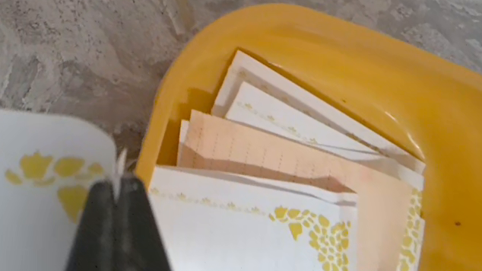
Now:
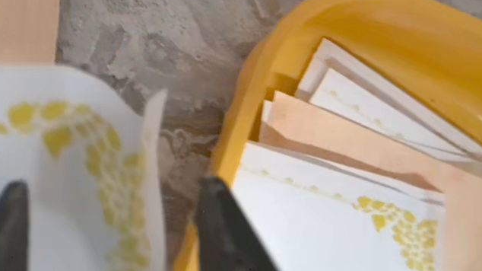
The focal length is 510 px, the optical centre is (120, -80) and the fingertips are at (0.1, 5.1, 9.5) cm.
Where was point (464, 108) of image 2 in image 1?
[373, 106]
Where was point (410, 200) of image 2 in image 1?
[324, 204]
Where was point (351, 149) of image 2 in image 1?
[267, 160]
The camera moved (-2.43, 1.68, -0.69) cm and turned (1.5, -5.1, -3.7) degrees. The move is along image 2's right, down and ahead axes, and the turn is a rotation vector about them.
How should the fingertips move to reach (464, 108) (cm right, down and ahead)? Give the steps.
Match in image 1: (373, 106)
Lens distortion: small
With the camera's turn undone = (373, 106) rotated by (-1.5, 5.1, 3.7) degrees = (421, 149)
Disparity in x = 421 − 464 = -43 px
Pixels from centre = 421 − 120 = 301 px
Depth = (focal length × move right − pixels from centre × move ahead) ÷ disparity = (510 × (-2.43) − 301 × (-0.69)) ÷ (-43) = (-1239.3 − (-207.69)) ÷ (-43) = -1031.61 ÷ (-43) = 24.0 cm
Right of the camera ≈ 16.3 cm
Down from the camera ≈ 8.3 cm
From the fingertips = (right, down, depth) − fingertips = (16.3, 8.3, 24.0) − (0.1, 5.1, 9.5) = (16.2, 3.2, 14.5) cm
Would the fingertips close on that exact spot? no
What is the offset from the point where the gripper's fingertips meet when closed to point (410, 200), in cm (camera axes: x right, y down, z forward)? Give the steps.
Match in image 1: (324, 204)
Lens distortion: small
With the camera's turn undone = (324, 204) rotated by (-1.5, 5.1, 3.7) degrees = (362, 248)
Disparity in x = 362 − 410 = -48 px
Pixels from centre = 362 − 120 = 242 px
Depth = (focal length × move right − pixels from centre × move ahead) ÷ disparity = (510 × (-2.43) − 242 × (-0.69)) ÷ (-48) = (-1239.3 − (-166.98)) ÷ (-48) = -1072.32 ÷ (-48) = 22.3 cm
Right of the camera ≈ 12.8 cm
Down from the camera ≈ 11.5 cm
From the fingertips = (right, down, depth) − fingertips = (12.8, 11.5, 22.3) − (0.1, 5.1, 9.5) = (12.7, 6.4, 12.8) cm
Would the fingertips close on that exact spot? no
